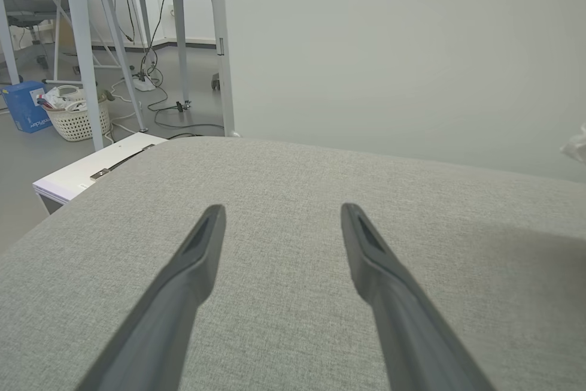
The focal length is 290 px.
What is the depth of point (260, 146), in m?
0.42
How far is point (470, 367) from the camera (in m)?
0.05
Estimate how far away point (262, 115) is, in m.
0.68
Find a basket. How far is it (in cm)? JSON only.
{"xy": [78, 116], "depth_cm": 116.7}
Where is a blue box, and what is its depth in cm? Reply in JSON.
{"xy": [27, 105], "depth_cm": 124.9}
